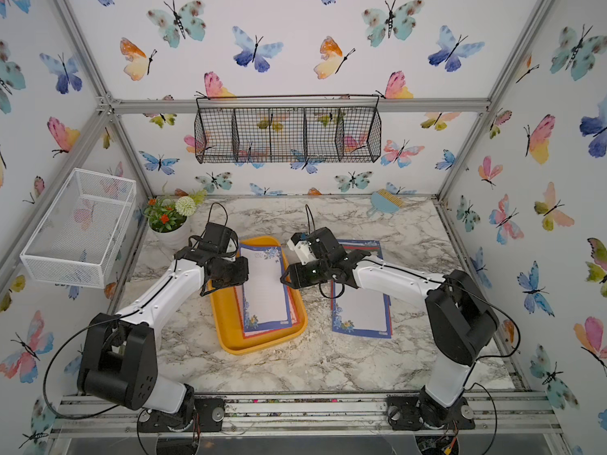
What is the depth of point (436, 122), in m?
1.03
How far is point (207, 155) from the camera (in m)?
0.99
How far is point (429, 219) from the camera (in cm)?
116.3
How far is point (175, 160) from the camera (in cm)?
114.0
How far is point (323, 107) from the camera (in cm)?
94.0
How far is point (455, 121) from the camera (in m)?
1.02
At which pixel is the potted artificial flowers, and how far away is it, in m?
(168, 219), 0.964 m
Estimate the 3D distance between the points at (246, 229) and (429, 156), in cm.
72.8
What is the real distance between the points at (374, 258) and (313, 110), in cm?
53.1
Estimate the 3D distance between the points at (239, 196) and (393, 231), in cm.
61.9
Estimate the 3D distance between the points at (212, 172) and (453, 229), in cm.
96.9
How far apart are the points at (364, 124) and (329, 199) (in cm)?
34.1
